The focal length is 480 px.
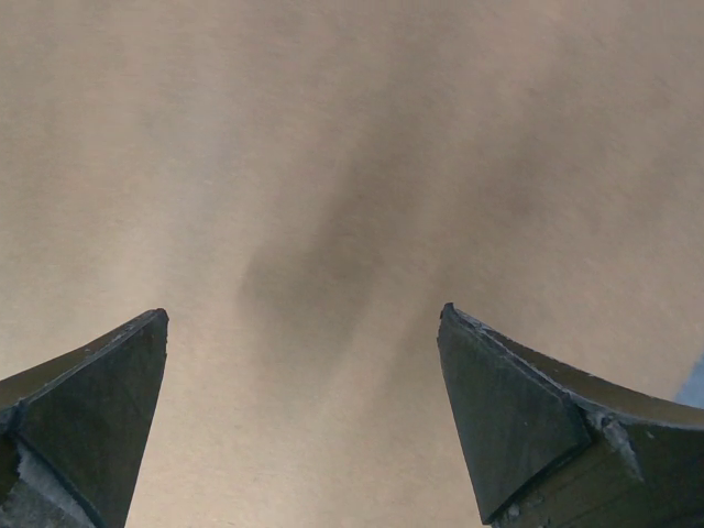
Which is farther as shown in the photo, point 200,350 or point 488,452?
point 200,350

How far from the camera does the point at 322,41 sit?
16.8 centimetres

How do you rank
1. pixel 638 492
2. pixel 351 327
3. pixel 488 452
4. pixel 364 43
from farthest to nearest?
pixel 351 327 → pixel 364 43 → pixel 488 452 → pixel 638 492

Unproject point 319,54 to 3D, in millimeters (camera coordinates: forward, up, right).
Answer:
(169, 75, -12)

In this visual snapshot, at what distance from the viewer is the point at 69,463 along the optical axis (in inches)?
3.26

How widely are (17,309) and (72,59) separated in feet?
0.355

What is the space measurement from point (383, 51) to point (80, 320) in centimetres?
16.3

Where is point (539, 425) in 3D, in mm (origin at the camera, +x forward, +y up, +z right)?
(88, -29, 33)

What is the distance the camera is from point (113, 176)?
0.180m

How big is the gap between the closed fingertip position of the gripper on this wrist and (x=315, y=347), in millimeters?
48

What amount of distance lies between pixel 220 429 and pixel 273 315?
5.9 centimetres

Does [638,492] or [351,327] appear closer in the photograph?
[638,492]

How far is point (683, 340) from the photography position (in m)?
0.189

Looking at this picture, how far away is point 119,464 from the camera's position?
106mm

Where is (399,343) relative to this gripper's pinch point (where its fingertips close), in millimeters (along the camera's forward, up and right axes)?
(44, -15, 35)

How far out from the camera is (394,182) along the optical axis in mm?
178

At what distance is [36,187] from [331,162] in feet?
0.396

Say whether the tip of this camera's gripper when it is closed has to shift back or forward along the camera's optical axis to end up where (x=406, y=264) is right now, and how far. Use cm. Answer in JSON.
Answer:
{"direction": "forward", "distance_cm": 3.7}

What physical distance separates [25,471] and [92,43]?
0.159 m

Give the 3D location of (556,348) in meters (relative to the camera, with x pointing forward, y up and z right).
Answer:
(0.192, -0.033, 0.078)

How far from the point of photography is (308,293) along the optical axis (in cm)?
18.9

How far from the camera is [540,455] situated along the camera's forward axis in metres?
0.088

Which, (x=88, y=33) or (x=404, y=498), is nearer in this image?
(x=88, y=33)

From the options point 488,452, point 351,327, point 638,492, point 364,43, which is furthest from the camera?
point 351,327

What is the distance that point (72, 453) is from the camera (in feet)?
0.274

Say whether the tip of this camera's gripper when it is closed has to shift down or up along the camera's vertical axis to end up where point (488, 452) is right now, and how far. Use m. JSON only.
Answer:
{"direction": "down", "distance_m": 0.026}

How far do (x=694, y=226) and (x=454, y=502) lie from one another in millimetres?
142
